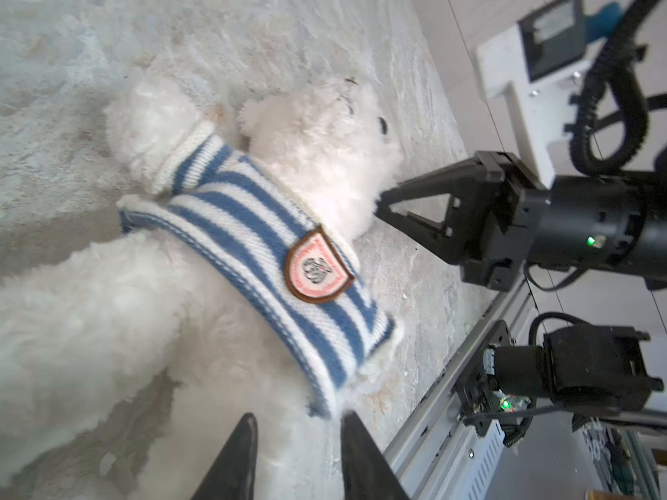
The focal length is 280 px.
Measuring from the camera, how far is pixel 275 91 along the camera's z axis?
0.923ft

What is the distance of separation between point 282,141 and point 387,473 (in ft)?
0.530

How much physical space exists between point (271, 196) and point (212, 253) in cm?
4.2

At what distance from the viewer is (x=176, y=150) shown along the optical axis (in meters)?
0.143

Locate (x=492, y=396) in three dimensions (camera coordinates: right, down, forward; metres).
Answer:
(0.211, 0.185, 0.397)

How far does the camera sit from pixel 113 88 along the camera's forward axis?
175 millimetres

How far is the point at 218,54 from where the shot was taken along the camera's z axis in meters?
0.243

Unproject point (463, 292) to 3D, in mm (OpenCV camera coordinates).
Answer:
(195, 63, 458)

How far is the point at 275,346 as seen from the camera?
12.1 cm

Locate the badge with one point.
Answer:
(317, 270)

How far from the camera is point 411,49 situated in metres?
0.554

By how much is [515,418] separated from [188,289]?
51.3 cm

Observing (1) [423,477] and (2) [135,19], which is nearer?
(2) [135,19]

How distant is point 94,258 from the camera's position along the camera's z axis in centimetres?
9.7

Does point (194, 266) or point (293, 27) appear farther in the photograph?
point (293, 27)

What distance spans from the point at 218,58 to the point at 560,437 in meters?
0.784

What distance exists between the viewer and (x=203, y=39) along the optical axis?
237mm

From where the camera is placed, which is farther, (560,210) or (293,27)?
(293,27)

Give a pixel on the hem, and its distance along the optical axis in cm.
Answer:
[325, 401], 11.3 cm
